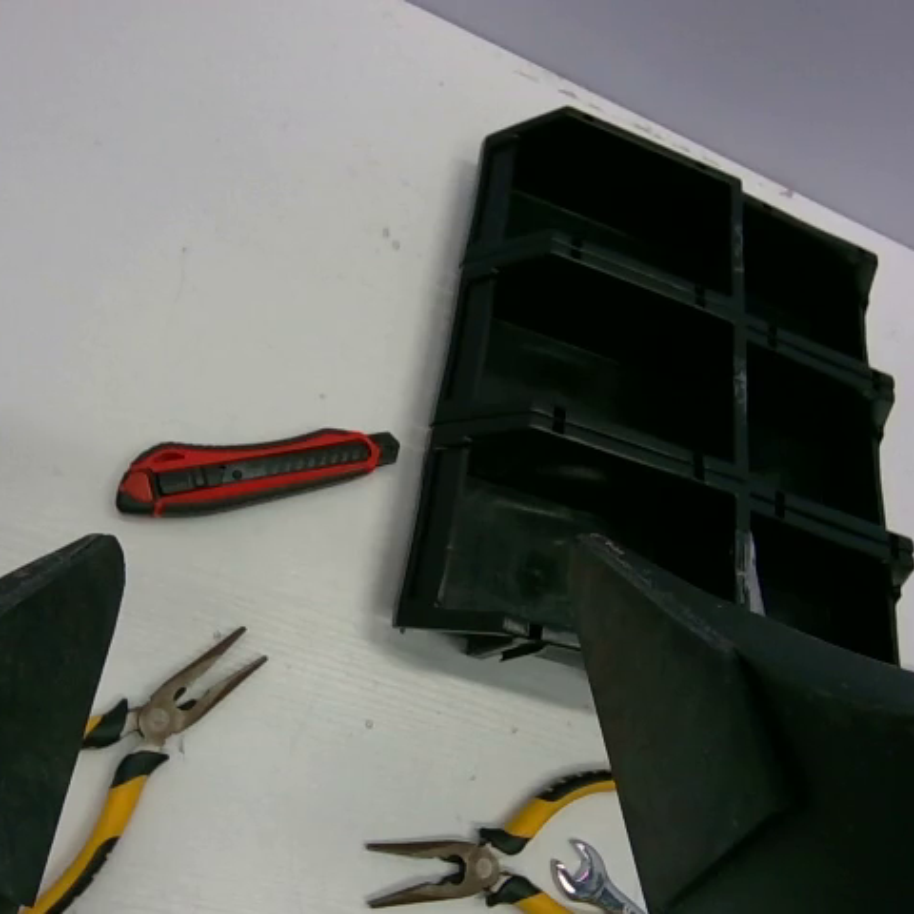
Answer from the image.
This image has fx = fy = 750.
Q: Which of the silver spanner at (593,880) or the red-black utility knife at (174,480) would come nearer the other if slid rightward in the camera's view?
A: the red-black utility knife
Q: Would pushing the red-black utility knife at (174,480) toward the silver spanner at (593,880) send it rightward in this image?
A: yes
Q: Counting pixel rows from the top of the image, which of the red-black utility knife at (174,480) or the silver spanner at (593,880) has the lower row index?
A: the red-black utility knife
